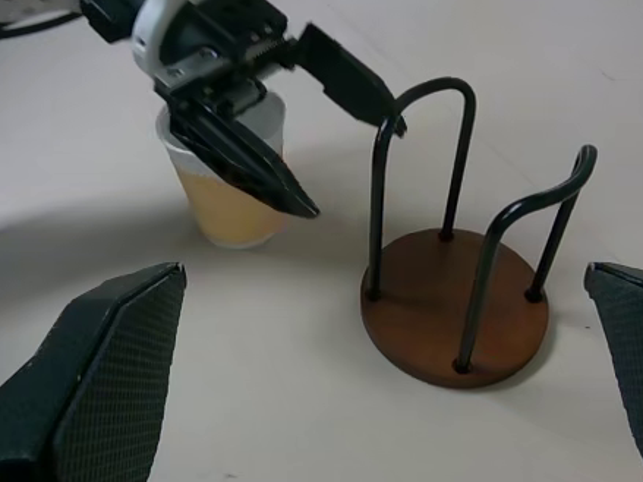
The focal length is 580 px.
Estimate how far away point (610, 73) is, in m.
0.496
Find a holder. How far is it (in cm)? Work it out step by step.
Position in the image: (416, 308)
Edge pixels: (370, 209), (552, 262)
Size in the image = sqrt((552 - 370)**2 + (262 - 209)**2) = 190 px
True size ~ 10.0 cm
Distance from the camera = focal length * true size / size in the image = 580 * 10.0 / 190 = 30.5 cm
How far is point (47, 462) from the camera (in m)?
0.058
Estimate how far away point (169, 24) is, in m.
0.263
